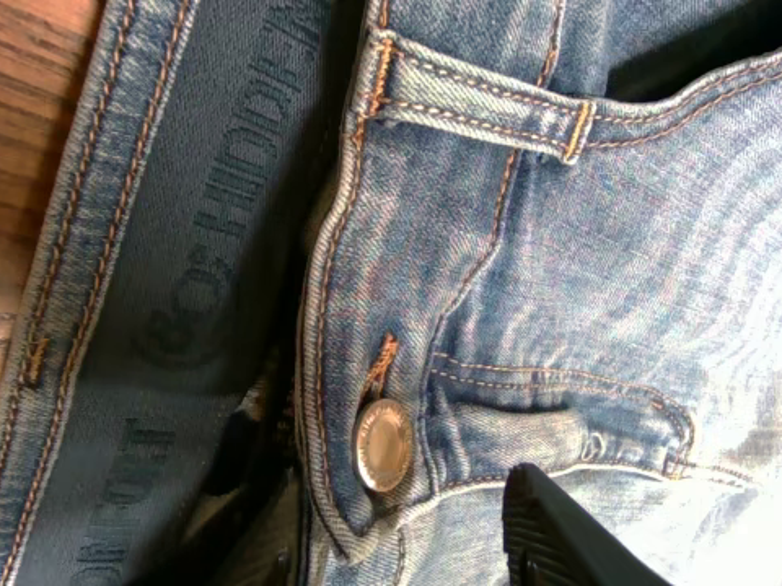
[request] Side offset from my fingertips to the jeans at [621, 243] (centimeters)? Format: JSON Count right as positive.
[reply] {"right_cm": 6.1}
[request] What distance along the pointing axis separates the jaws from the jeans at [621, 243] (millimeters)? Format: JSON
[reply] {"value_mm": 71}
